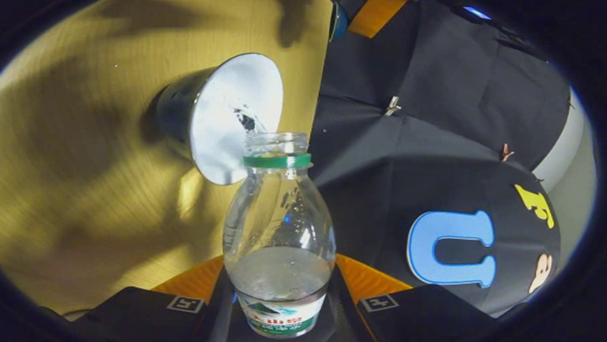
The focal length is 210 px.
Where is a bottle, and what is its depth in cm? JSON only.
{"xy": [280, 235], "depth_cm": 9.5}
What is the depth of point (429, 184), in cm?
45.8
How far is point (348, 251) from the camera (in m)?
0.482
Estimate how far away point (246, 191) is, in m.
0.103
